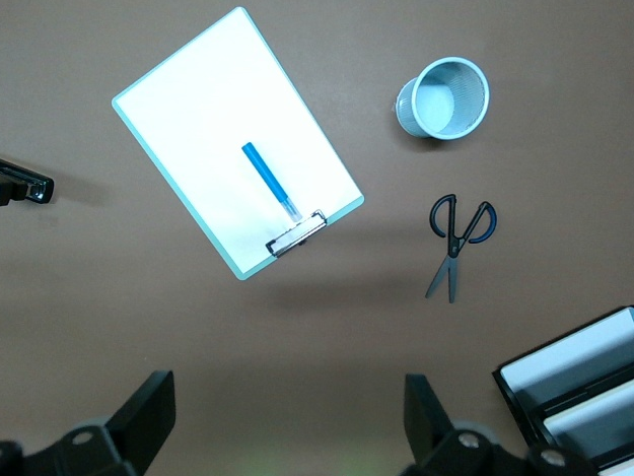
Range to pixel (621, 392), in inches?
That's 19.2 in.
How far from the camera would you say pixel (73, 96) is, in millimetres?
Estimated at 537 mm.
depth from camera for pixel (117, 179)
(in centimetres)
Around 55.9 cm.
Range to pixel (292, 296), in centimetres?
Approximately 59.5 cm.
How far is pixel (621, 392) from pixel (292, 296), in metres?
About 0.448 m, straight-line.
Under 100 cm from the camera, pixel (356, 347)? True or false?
true
